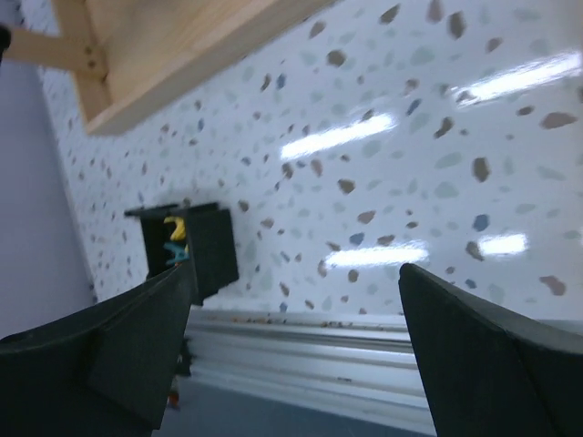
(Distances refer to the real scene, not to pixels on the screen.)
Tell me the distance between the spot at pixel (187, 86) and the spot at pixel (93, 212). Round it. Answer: 0.39 m
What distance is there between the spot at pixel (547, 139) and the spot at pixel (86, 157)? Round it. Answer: 0.73 m
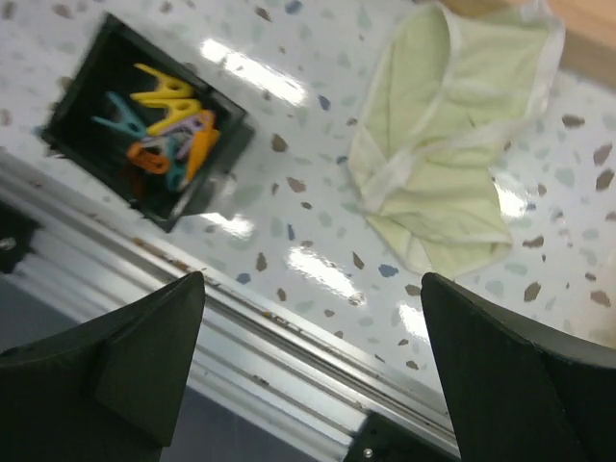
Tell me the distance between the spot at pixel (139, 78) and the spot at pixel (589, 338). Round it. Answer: 0.50 m
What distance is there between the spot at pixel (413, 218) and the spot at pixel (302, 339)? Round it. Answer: 0.17 m
